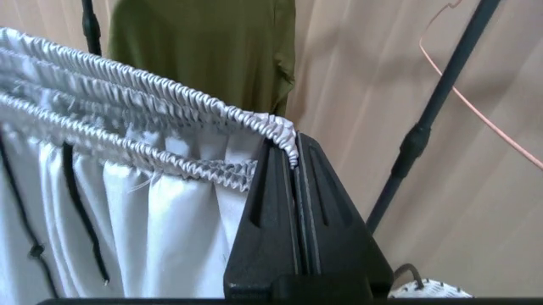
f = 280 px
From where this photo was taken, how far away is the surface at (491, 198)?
64.6 cm

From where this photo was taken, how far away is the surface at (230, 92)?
68.1 cm

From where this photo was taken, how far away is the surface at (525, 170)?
58.6 cm

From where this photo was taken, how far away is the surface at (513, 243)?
69.7 cm

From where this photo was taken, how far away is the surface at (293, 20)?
56.9 cm

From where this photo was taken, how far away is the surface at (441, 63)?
52.5 cm

